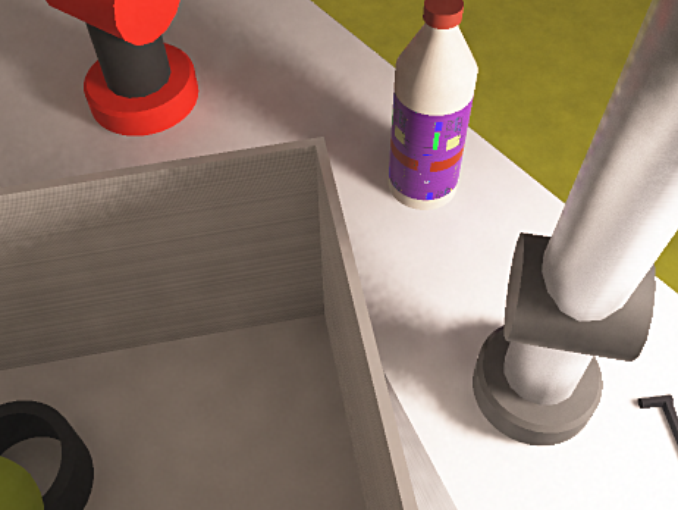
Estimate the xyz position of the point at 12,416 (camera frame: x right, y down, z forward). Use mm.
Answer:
(-245, 121, 567)

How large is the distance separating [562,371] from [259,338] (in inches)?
9.89

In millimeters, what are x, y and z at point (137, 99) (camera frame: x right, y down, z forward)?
(-210, -161, 772)

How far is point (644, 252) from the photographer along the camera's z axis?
0.392 meters

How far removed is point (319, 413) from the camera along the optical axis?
2.010 ft

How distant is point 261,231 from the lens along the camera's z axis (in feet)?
1.797

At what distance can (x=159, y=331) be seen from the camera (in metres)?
0.634

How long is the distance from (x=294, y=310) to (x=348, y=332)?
178 millimetres

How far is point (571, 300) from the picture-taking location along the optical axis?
456mm

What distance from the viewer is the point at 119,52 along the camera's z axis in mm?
722

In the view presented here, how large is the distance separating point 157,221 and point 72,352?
18.7cm

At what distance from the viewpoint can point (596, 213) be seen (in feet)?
1.249

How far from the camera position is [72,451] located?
0.547m

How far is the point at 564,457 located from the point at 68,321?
399mm

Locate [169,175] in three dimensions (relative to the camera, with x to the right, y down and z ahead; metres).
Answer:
(-0.109, -0.051, 0.480)

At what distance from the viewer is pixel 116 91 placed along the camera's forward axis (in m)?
0.771
